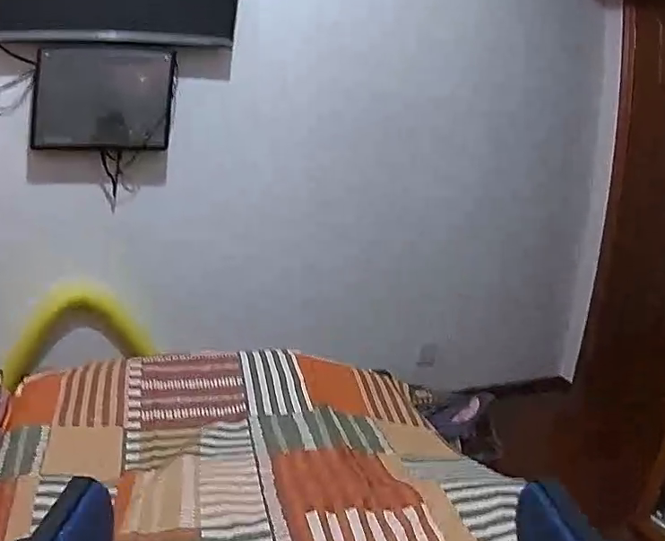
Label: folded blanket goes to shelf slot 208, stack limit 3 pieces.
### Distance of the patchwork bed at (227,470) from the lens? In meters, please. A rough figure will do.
0.7 m

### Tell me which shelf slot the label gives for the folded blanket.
The folded blanket goes to shelf slot 208.

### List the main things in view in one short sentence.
There is a bed with a patchwork cover, a yellow curved tube, dark wall-mounted panels with cables, and a brown door or wooden panel.

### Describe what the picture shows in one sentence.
A bedroom scene shows a bed with a colourful patchwork cover in front of a pale wall, with dark screen-like panels mounted at the upper left and a curved yellow tube behind the bed.

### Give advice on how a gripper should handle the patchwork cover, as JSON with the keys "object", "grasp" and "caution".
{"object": "patchwork cover", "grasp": "pinch a loose fold or edge of the fabric and lift slowly", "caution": "avoid pulling hard, as the cloth could snag or tear"}

